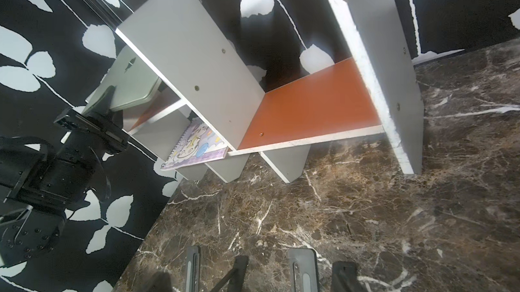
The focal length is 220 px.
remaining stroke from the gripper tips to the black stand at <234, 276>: 194mm
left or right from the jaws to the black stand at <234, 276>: left
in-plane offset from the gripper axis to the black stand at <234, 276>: left 25mm / down 259mm
